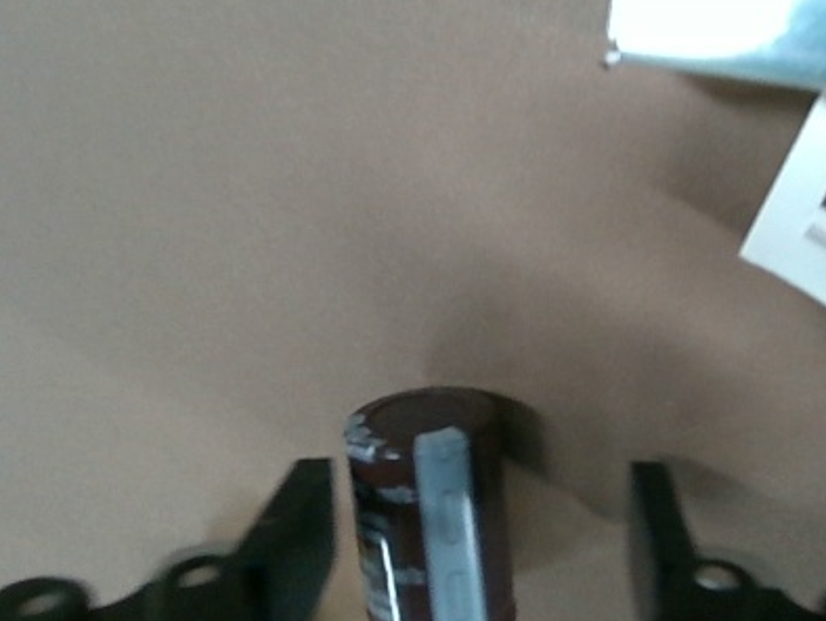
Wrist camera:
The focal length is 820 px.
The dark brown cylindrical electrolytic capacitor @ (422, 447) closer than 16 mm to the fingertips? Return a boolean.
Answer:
False
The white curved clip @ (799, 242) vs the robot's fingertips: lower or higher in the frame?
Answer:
Higher
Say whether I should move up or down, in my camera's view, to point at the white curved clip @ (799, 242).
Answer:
Up
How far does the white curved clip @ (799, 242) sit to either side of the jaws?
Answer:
Right by 50 mm
